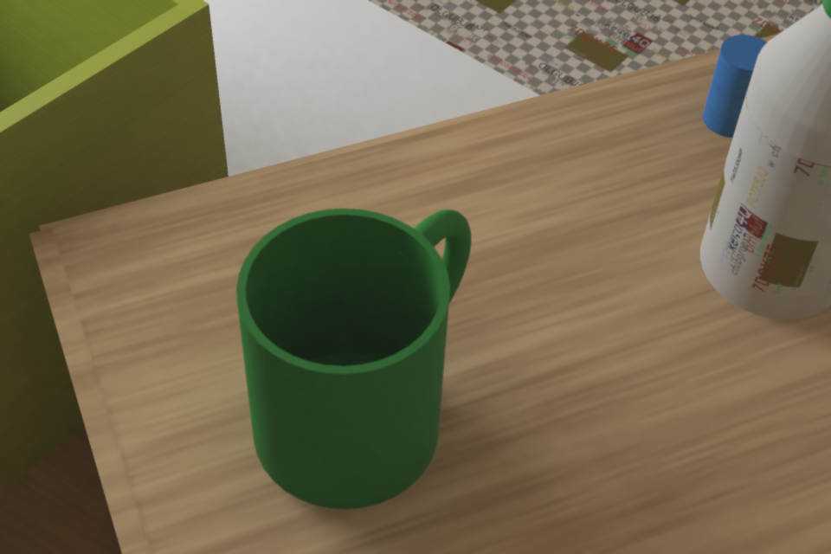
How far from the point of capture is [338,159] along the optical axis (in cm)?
58.9

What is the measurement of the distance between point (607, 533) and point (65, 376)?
0.323 m

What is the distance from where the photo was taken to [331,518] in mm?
473

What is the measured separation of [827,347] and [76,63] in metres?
0.421

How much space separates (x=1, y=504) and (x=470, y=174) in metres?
0.305

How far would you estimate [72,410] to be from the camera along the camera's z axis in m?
0.695

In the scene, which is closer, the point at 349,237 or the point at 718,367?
the point at 349,237

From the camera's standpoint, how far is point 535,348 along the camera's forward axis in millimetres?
524

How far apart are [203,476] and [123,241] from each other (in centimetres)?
12.3

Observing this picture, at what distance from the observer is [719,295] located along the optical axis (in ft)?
1.788

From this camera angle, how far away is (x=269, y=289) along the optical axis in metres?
0.462

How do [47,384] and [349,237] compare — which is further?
[47,384]

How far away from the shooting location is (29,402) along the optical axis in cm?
66.2

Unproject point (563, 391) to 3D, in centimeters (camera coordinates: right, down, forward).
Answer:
(5.8, 4.5, 51.1)

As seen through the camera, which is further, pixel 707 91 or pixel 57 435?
pixel 57 435

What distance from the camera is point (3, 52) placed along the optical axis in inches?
30.50

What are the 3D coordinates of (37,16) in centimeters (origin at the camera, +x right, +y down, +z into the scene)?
(-20.5, -14.2, 71.2)

